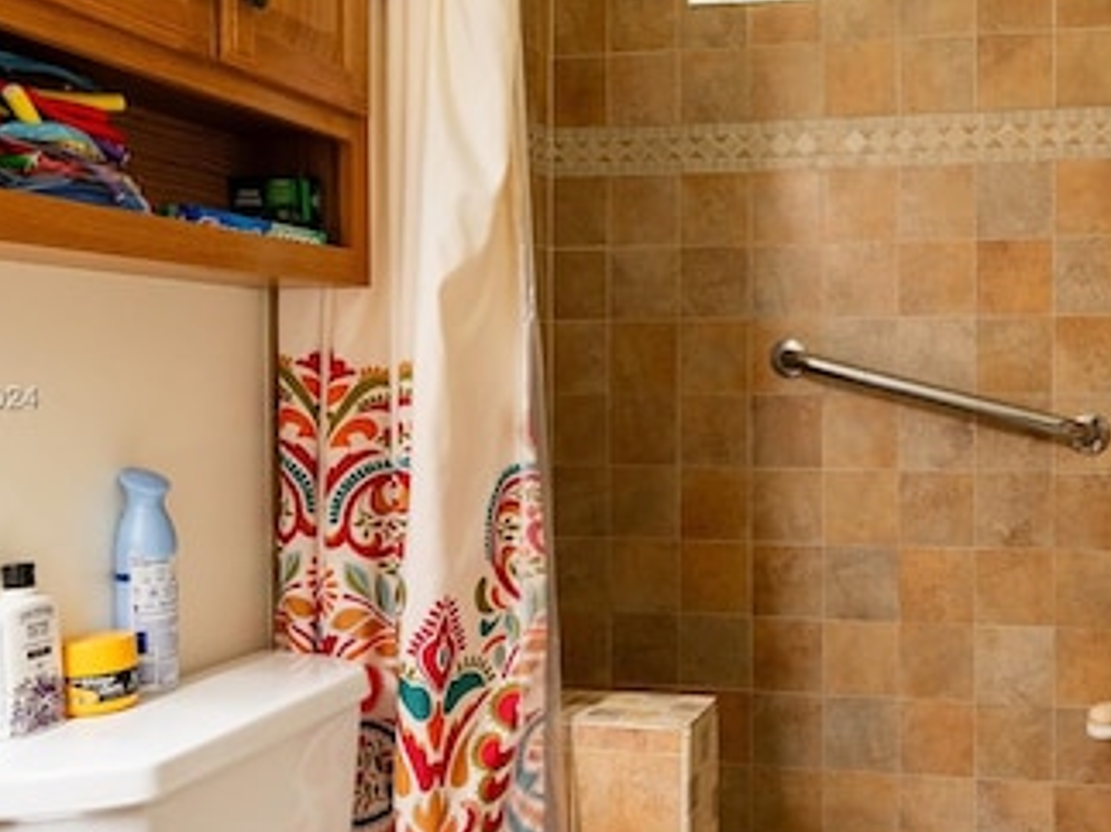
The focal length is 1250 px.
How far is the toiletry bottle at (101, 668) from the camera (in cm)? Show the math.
Opposite edges: (101, 630), (101, 715)
Physical size ≈ 9.0 cm
Apparent size = 715 - 630 = 85 px
Distance from the camera = focal length * physical size / apparent size = 1250 * 9.0 / 85 = 132.4 cm
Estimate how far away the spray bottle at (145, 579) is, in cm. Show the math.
Opposite edges: (142, 468), (146, 693)
Physical size ≈ 25.3 cm
Apparent size = sqrt((146 - 142)^2 + (693 - 468)^2) = 225 px
Distance from the camera = focal length * physical size / apparent size = 1250 * 25.3 / 225 = 140.6 cm
